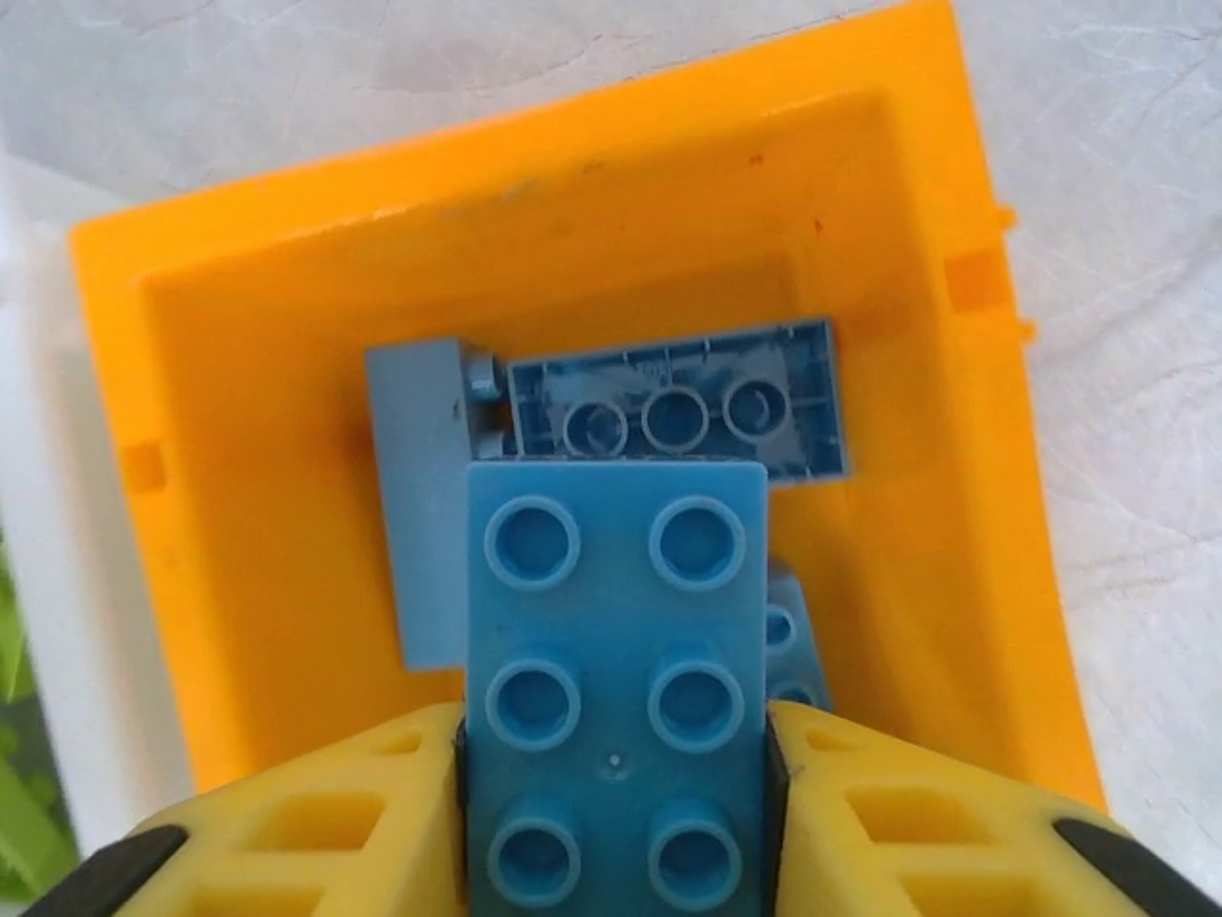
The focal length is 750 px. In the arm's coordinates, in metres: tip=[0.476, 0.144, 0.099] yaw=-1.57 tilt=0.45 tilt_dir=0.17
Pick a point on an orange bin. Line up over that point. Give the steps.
Orange bin: at (230, 383)
Going straight down, the gripper lands at: (614, 744)
Gap right in the image ≈ -0.058 m
Gap up in the image ≈ 0.047 m
Image right, in the arm's axes = (cos(yaw), sin(yaw)) = (cos(-1.57), sin(-1.57)) = (0.001, -1.000)
Image up, in the arm's axes = (-sin(yaw), cos(yaw)) = (1.000, 0.001)
Move = gap right · image right + gap up · image up = -0.058 · (0.001, -1.000) + 0.047 · (1.000, 0.001) = (0.047, 0.058) m
New position = tip + move = (0.476, 0.144) + (0.047, 0.058) = (0.523, 0.202) m
Distance to move = √(0.047² + 0.058²) = 0.075 m
Lined up before the move (within 0.02 m)? 0.075 ≥ 0.02, so no
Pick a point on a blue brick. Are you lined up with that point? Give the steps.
Blue brick: at (615, 631)
Going straight down, the gripper lands at: (614, 744)
Gap right in the image ≈ 0.002 m
Gap up in the image ≈ 0.017 m
Image right, in the arm's axes = (cos(yaw), sin(yaw)) = (cos(-1.57), sin(-1.57)) = (0.001, -1.000)
Image up, in the arm's axes = (-sin(yaw), cos(yaw)) = (1.000, 0.001)
Move = gap right · image right + gap up · image up = 0.002 · (0.001, -1.000) + 0.017 · (1.000, 0.001) = (0.017, -0.002) m
New position = tip + move = (0.476, 0.144) + (0.017, -0.002) = (0.493, 0.142) m
Distance to move = √(0.017² + (-0.002)²) = 0.017 m
Lined up (within 0.02 m)? 0.017 < 0.02, so yes
